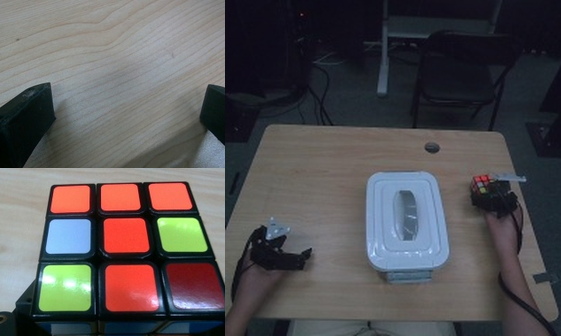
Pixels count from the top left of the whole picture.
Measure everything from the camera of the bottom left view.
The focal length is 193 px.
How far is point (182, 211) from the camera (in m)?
0.071
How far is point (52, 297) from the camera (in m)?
0.058
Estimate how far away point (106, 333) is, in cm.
6.8
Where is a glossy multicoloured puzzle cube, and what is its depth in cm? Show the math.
Location: (126, 252)
Endpoints: (38, 264), (216, 264)
Apparent span = 216 - 38 = 178 px
Physical span ≈ 5.7 cm
Depth = focal length × physical span / apparent span = 193 × 5.7 / 178 = 6.2 cm
